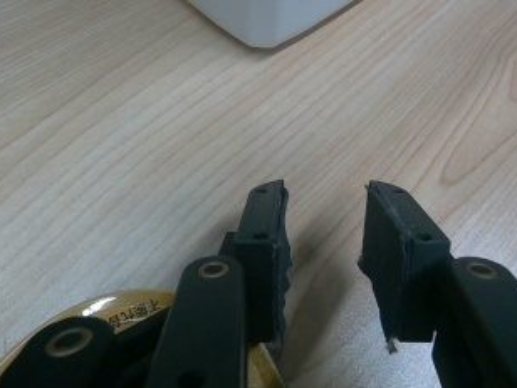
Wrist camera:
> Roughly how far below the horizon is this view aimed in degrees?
64 degrees.
